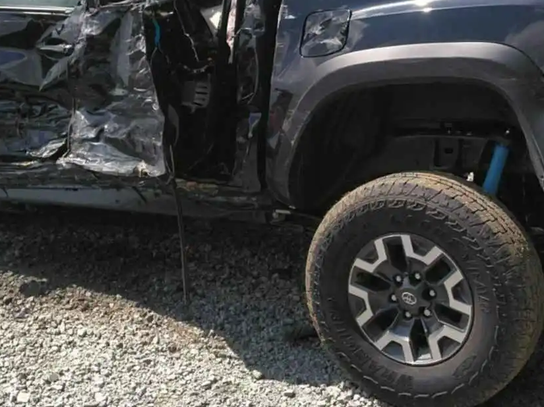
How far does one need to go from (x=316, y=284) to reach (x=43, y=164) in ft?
5.07

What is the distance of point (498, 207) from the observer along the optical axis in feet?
10.0

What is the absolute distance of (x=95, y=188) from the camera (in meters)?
3.96

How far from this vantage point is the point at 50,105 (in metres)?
4.03

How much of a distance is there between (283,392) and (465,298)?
831mm

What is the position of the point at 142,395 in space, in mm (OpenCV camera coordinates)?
(-505, 742, 3400)

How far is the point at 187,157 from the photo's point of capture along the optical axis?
368cm

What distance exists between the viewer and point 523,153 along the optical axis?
3.33 m

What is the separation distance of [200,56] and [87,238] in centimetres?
178

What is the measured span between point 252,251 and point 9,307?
134cm

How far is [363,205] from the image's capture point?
3.18 metres

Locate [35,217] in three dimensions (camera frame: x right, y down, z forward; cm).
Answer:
(-148, 8, 533)

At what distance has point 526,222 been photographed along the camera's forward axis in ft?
11.5

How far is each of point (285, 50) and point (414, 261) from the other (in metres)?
0.96

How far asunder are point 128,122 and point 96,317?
97 cm

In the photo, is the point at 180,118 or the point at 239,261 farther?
the point at 239,261

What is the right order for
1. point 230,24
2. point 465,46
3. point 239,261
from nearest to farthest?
point 465,46
point 230,24
point 239,261

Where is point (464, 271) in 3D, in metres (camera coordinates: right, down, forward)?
(0.68, 0.23, 3.05)

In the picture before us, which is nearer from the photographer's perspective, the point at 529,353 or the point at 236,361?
the point at 529,353

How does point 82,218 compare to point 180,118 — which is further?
point 82,218

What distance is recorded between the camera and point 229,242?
16.0 ft

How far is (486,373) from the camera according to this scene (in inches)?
120

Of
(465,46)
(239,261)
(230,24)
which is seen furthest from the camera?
(239,261)
